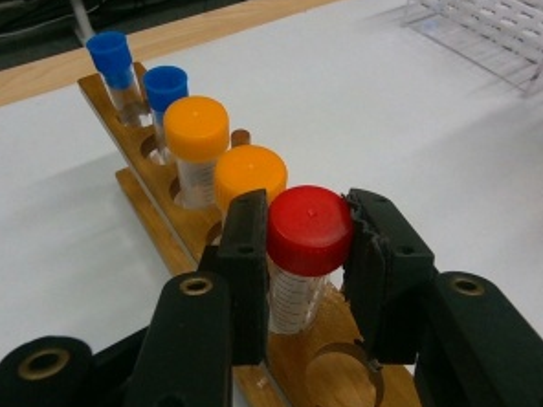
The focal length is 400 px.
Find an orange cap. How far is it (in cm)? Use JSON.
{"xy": [195, 114], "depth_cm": 12.9}
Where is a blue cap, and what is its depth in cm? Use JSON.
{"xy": [166, 79], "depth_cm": 15.0}
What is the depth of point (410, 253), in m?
0.07
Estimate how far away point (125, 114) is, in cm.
18.3
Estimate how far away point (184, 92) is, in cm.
14.6
